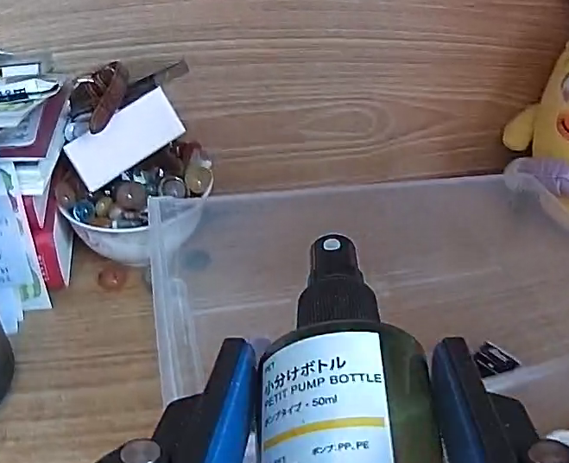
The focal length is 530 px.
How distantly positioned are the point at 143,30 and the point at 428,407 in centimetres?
33.2

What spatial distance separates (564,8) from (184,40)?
0.342 m

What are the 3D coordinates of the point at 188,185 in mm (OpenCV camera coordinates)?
(-64, -30, 349)

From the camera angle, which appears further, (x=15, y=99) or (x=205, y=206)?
(x=205, y=206)

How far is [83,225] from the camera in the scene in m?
0.313

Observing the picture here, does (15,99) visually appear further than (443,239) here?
No

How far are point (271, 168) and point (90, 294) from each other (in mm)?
180

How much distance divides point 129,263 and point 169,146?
92 millimetres

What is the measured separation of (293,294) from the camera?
1.133 feet

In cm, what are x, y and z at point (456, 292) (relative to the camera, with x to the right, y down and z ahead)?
(11.9, 4.3, 35.4)

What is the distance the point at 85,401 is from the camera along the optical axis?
0.889ft

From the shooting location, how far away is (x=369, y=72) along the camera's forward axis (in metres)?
0.412

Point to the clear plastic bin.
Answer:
(261, 224)

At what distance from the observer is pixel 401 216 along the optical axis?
1.108 ft

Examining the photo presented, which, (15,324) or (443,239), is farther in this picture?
(443,239)

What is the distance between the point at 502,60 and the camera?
434 millimetres

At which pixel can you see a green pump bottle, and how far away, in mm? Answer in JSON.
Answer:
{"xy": [343, 431], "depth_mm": 93}

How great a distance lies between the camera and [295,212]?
31.6cm

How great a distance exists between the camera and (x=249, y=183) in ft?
1.433
